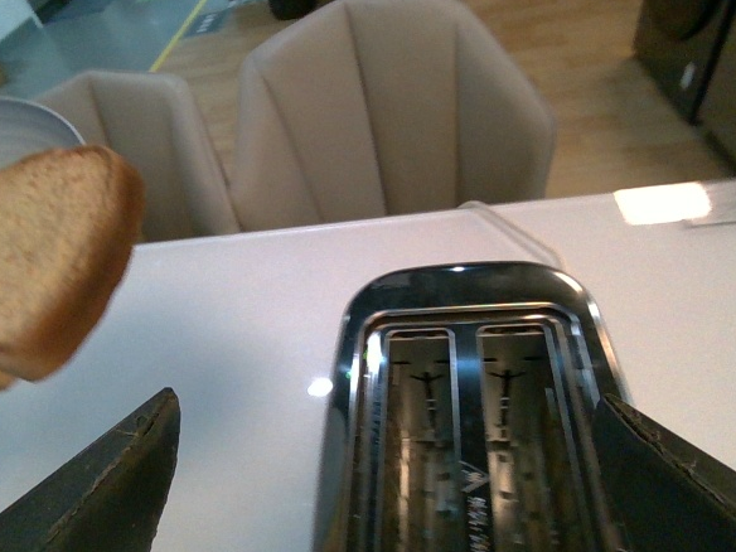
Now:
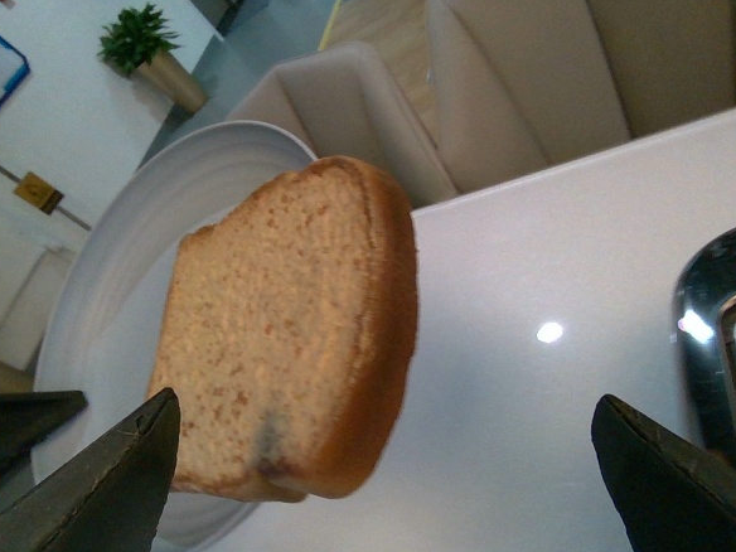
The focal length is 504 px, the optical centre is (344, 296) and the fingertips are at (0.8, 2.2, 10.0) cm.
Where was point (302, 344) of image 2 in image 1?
[35, 267]
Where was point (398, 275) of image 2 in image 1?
[121, 229]
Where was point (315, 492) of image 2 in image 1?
[20, 371]
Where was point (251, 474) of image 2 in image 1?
out of view
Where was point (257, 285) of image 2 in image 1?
[7, 227]
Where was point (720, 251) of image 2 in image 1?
[376, 286]
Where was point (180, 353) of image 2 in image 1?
out of view
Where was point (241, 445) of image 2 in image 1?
out of view
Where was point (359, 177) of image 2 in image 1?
[110, 162]
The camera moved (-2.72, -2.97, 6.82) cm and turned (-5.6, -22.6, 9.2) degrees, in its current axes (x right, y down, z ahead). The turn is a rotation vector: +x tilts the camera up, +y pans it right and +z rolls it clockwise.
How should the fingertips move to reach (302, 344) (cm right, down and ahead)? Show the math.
Match in image 1: (35, 267)
Lens distortion: small
Corrected for the turn = (35, 267) rotated by (5.6, 22.6, -9.2) degrees = (259, 253)
Disparity in y = 253 - 344 = -91 px
Pixels from centre = 253 - 296 = -43 px
Depth = (focal length * move down - pixels from centre * move ahead) / disparity = (504 * (-2.97) - (-43) * 6.82) / (-91) = (-1496.88 - (-293.26)) / (-91) = -1203.62 / (-91) = 13.2 cm
Right of the camera = (x - centre x) * depth / focal length = (302 - 344) * 13.2 / 504 = -1.1 cm
Down from the camera = (y - centre y) * depth / focal length = (344 - 296) * 13.2 / 504 = 1.3 cm
Offset = (right, down, depth) - fingertips = (-1.1, 1.3, 13.2) - (0.8, 2.2, 10.0) = (-1.9, -0.9, 3.2) cm
Between the fingers? no
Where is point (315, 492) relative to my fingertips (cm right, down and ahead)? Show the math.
Match in image 1: (20, 371)
Lens distortion: small
Corrected for the turn = (20, 371) rotated by (5.6, 22.6, -9.2) degrees = (265, 342)
Disparity in y = 342 - 492 = -150 px
Pixels from centre = 342 - 296 = 46 px
Depth = (focal length * move down - pixels from centre * move ahead) / disparity = (504 * (-2.97) - 46 * 6.82) / (-150) = (-1496.88 - 313.72) / (-150) = -1810.6 / (-150) = 12.1 cm
Right of the camera = (x - centre x) * depth / focal length = (315 - 344) * 12.1 / 504 = -0.7 cm
Down from the camera = (y - centre y) * depth / focal length = (492 - 296) * 12.1 / 504 = 4.7 cm
Offset = (right, down, depth) - fingertips = (-0.7, 4.7, 12.1) - (0.8, 2.2, 10.0) = (-1.5, 2.5, 2.1) cm
Between the fingers? no
